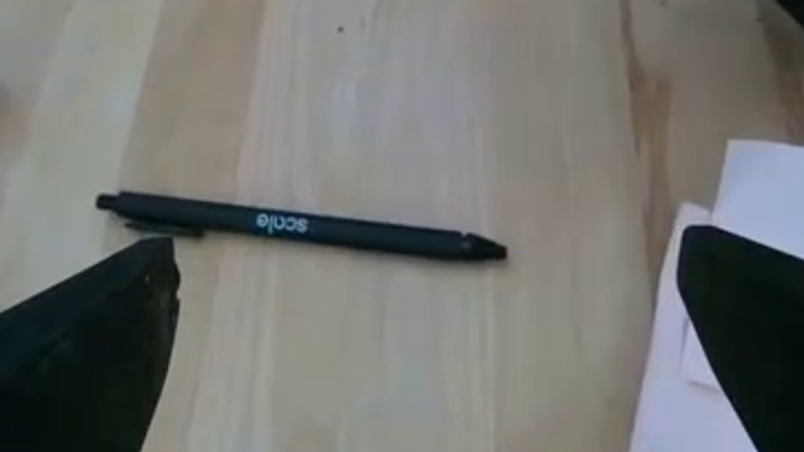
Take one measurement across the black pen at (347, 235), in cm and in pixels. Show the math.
Actual span ~ 14.6 cm
Opposite edges: (98, 206), (507, 255)
Span in the image = sqrt((507 - 98)**2 + (255 - 206)**2) = 412 px
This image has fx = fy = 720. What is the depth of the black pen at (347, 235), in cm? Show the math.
Distance = focal length * actual span / span in the image = 720 * 14.6 / 412 = 25.5 cm
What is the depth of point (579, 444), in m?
0.201
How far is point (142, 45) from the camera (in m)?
0.302
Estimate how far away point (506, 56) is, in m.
0.266
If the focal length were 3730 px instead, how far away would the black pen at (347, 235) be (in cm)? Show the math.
Distance = focal length * actual span / span in the image = 3730 * 14.6 / 412 = 132.2 cm
